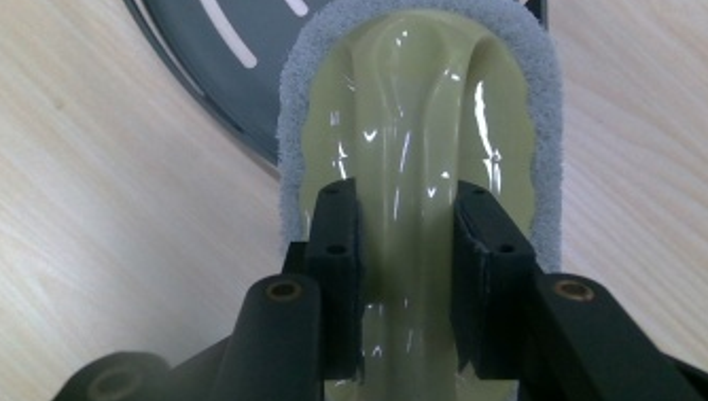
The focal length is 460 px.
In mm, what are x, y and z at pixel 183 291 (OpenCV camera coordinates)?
(-96, 51, 262)

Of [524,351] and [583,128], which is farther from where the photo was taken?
[583,128]

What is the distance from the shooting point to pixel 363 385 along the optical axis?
0.313 feet

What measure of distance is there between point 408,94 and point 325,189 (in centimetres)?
2.7

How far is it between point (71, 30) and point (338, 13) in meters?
0.21

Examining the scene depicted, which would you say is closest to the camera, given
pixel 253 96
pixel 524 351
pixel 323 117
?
pixel 524 351

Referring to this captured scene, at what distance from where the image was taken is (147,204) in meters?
0.26

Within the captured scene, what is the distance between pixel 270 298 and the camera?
70 millimetres

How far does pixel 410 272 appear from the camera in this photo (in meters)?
0.09

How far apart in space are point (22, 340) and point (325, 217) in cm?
26.5

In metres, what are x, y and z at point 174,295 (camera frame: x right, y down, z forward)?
(-0.101, 0.054, 0.262)

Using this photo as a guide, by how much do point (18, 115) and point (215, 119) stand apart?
4.37 inches

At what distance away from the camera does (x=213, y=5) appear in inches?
9.95

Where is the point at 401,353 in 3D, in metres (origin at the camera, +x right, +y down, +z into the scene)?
(0.010, 0.031, 0.093)

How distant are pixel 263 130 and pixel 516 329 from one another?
20.2 cm

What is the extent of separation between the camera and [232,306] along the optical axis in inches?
10.32

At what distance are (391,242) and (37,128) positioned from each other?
253 millimetres

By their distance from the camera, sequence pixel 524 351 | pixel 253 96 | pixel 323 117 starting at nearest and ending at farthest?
pixel 524 351, pixel 323 117, pixel 253 96

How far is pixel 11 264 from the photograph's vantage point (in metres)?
0.26

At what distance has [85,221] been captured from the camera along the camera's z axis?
0.26 meters

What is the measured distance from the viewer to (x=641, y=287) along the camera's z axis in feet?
0.86

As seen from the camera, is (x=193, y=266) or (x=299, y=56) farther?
(x=193, y=266)
